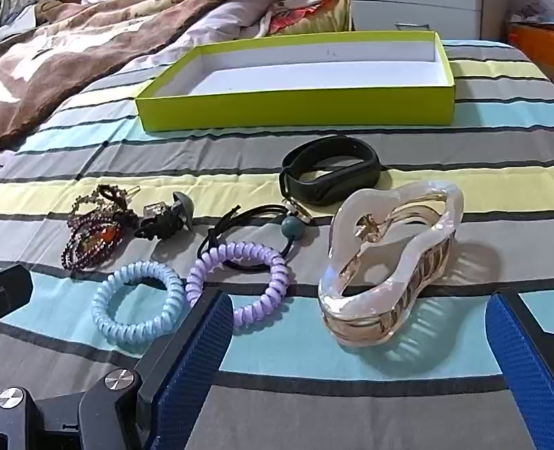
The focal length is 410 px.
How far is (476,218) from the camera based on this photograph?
0.21 m

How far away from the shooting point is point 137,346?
0.618ft

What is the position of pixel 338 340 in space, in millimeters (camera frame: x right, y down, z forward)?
(26, 50, 174)

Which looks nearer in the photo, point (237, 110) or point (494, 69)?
point (237, 110)

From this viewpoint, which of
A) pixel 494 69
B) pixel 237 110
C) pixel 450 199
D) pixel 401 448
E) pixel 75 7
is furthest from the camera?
pixel 75 7

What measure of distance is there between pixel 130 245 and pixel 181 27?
0.74 meters

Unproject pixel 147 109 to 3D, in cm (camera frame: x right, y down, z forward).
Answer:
(-11.7, -9.8, 34.2)

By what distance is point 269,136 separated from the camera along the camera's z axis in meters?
0.32

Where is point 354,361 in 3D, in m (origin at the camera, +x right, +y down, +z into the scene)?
(0.031, 0.058, 0.165)

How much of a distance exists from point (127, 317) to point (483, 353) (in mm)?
172

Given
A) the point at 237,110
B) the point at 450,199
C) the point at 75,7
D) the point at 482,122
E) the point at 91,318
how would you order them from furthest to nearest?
1. the point at 75,7
2. the point at 237,110
3. the point at 482,122
4. the point at 91,318
5. the point at 450,199

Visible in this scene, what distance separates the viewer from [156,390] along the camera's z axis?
0.08 meters

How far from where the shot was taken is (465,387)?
14.3 centimetres

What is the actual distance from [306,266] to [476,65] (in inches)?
11.87

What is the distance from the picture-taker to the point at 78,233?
0.849ft

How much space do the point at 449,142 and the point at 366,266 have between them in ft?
0.46

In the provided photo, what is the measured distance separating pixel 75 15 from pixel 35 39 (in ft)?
0.84

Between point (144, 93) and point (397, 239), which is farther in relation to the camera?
point (144, 93)

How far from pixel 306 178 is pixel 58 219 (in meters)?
0.19

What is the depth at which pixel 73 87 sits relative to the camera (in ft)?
2.16

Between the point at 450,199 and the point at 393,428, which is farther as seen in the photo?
the point at 450,199

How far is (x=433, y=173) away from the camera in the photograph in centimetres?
24.6

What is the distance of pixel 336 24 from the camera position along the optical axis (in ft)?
3.43
